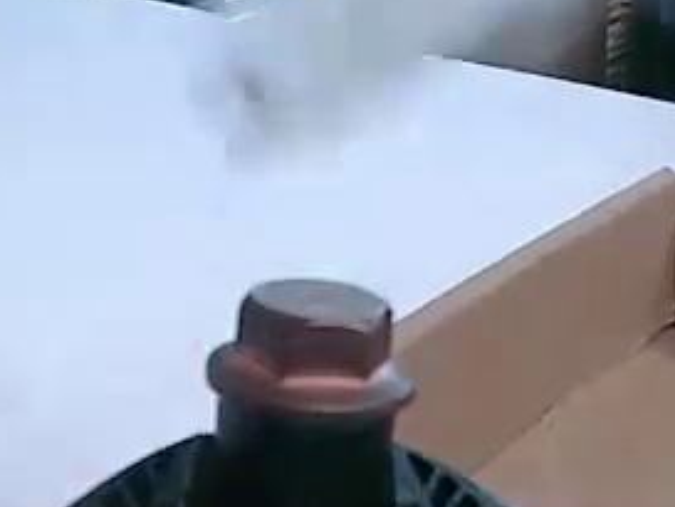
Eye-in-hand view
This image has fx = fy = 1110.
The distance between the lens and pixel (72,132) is 40.4 centimetres.
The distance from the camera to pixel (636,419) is 24.5 centimetres.
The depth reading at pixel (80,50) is 49.3 centimetres.
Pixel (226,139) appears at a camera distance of 40.2 centimetres.
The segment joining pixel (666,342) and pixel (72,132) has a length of 22.9 centimetres.
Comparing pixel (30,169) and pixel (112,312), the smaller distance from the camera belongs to pixel (112,312).
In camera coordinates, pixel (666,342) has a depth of 27.2 centimetres.
